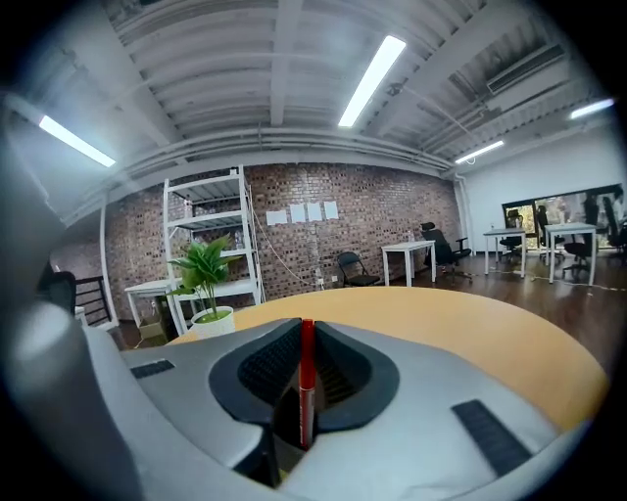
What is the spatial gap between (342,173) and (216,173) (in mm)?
2063

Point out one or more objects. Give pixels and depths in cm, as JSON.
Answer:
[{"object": "marker", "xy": [307, 352], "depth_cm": 9.7}]

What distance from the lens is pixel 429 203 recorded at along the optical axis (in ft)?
9.28

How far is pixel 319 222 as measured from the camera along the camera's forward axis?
224.8cm

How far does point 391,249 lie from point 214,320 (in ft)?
7.93

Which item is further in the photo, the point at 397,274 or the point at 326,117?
the point at 397,274

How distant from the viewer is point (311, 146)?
2.00 meters

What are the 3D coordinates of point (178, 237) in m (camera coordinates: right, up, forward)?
(-1.977, 0.170, 1.792)

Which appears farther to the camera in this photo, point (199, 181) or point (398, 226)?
point (398, 226)

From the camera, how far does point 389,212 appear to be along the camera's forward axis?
2532mm

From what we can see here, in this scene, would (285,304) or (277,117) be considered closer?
(285,304)

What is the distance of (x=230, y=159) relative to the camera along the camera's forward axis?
193.4 cm

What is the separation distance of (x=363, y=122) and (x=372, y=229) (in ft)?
6.00

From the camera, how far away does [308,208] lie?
221.8 cm

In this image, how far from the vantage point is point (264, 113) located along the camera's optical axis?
5.300 ft

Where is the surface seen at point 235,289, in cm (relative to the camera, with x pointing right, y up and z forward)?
(-82.8, -45.5, 151.5)

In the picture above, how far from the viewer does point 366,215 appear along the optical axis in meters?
2.42

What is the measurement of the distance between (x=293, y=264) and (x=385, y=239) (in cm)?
168.8
